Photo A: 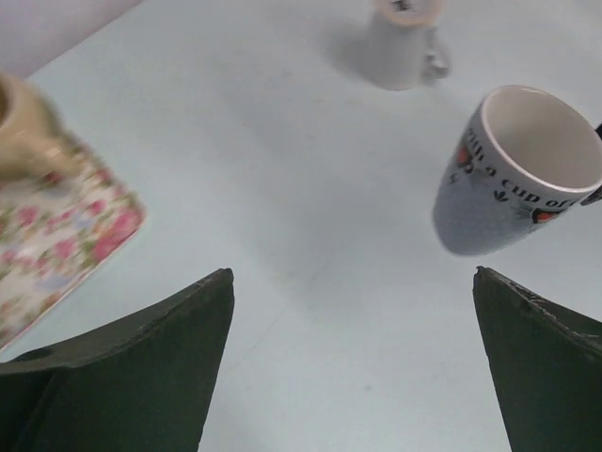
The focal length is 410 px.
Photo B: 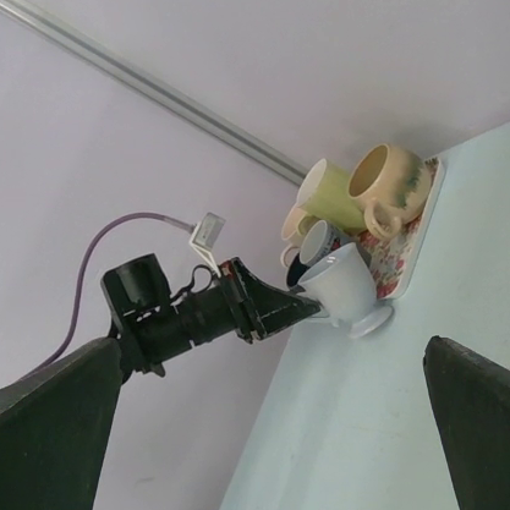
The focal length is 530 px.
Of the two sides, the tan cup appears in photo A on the left.
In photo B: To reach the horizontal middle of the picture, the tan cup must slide left.
